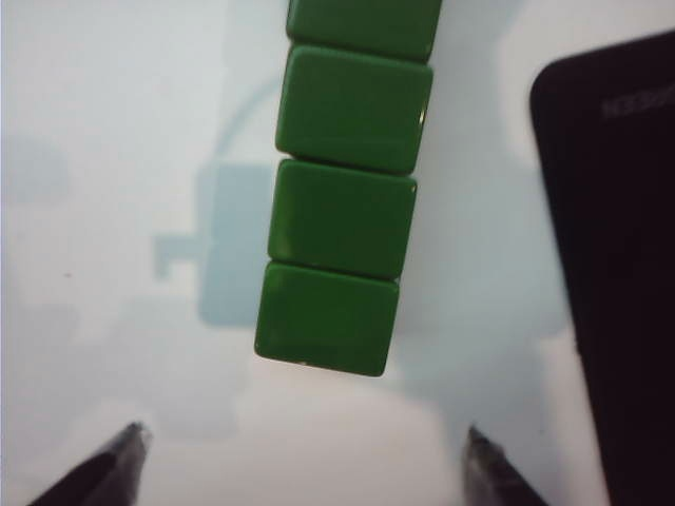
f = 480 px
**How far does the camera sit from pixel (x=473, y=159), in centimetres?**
18.7 centimetres.

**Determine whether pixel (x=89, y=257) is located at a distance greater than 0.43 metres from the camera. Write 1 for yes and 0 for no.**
0

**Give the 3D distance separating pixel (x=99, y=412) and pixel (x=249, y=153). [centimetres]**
13.3 centimetres.

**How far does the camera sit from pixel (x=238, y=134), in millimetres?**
190 millimetres.

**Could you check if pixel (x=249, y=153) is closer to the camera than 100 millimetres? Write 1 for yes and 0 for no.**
0

